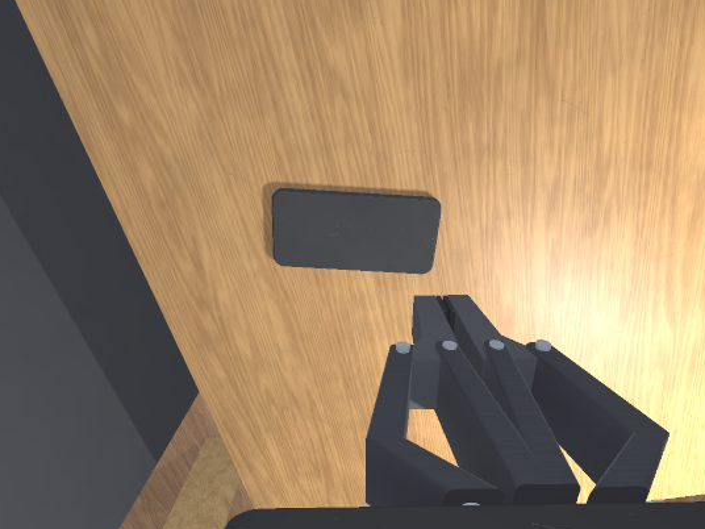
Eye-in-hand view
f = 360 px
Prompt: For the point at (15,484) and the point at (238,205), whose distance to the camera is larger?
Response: the point at (15,484)

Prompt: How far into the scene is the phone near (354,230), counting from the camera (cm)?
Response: 33 cm

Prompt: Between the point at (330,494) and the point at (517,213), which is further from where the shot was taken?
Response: the point at (330,494)

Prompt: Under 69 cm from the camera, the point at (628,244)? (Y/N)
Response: Y

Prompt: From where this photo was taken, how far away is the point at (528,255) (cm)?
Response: 35 cm

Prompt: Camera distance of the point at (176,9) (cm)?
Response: 28 cm

